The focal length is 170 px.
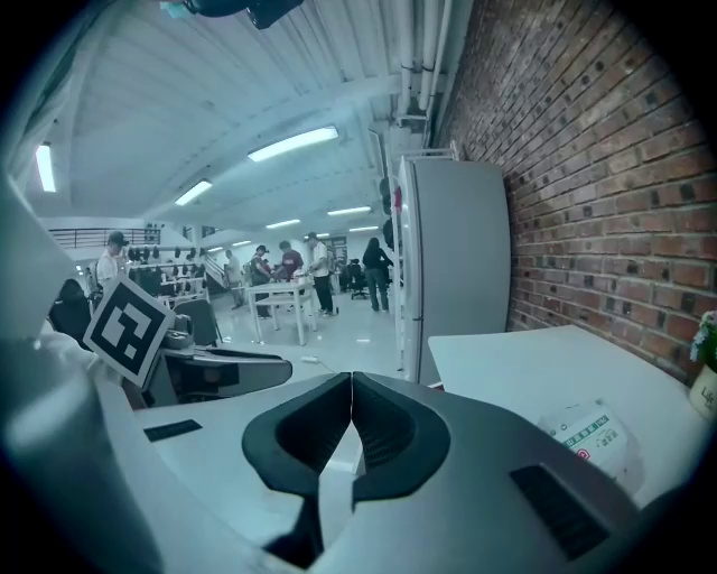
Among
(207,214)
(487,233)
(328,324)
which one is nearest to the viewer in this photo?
(487,233)

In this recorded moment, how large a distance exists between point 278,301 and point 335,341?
2.957ft

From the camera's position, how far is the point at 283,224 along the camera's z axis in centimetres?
348.2

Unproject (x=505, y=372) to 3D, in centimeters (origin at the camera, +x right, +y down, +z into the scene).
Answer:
(32.3, 18.6, 27.7)

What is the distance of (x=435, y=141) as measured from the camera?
1.618 meters

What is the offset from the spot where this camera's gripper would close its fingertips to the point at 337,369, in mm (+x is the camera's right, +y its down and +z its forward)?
(-185, 716, 1392)

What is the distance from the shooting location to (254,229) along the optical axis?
341.9cm

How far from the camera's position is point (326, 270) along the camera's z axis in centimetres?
292.0

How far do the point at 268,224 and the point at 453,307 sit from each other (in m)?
3.879

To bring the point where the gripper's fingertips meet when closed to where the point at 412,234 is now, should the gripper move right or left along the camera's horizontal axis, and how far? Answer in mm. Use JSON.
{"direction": "right", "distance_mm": 270}

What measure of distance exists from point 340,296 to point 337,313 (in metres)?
0.991

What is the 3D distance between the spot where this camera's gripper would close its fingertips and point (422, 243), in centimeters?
78.0

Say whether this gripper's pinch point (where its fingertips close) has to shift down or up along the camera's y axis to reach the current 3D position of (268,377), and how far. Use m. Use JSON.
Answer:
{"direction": "down", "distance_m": 0.035}

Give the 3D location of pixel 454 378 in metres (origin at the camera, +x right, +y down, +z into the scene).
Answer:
(0.202, 0.191, 0.304)

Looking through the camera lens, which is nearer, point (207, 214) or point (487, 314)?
point (487, 314)

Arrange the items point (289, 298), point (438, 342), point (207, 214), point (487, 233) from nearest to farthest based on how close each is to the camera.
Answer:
point (438, 342) < point (487, 233) < point (289, 298) < point (207, 214)

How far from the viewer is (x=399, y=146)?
5.876 ft

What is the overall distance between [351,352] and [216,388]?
1784 millimetres

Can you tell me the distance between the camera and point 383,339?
79.70 inches

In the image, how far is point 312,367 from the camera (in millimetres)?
1537

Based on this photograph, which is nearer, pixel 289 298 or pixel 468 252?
pixel 468 252

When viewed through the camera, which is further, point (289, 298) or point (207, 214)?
point (207, 214)

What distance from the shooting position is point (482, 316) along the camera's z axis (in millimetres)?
757

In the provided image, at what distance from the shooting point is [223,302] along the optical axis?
3.395m

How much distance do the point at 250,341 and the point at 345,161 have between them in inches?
127.05

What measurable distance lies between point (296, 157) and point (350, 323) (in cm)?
280.9

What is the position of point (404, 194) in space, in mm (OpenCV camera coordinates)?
(248, -495, 813)
